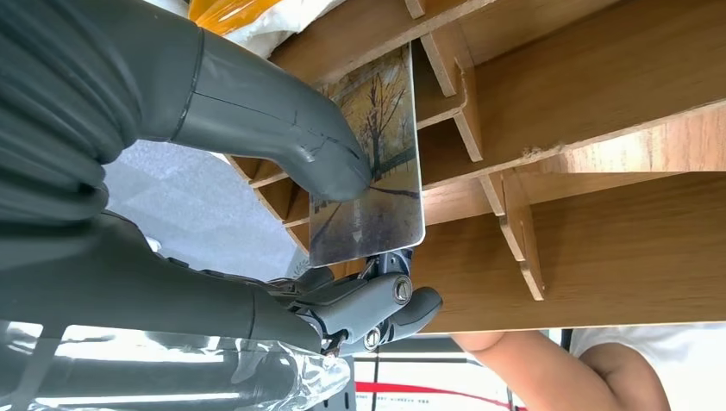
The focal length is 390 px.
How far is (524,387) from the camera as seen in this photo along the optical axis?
541 mm

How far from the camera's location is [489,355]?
1.845 ft

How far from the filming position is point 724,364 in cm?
48.2

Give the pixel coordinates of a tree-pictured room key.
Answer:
(371, 163)

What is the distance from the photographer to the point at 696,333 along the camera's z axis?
0.491m

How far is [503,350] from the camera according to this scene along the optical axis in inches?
21.78

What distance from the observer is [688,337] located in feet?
1.617

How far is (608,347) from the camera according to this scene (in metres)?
0.552
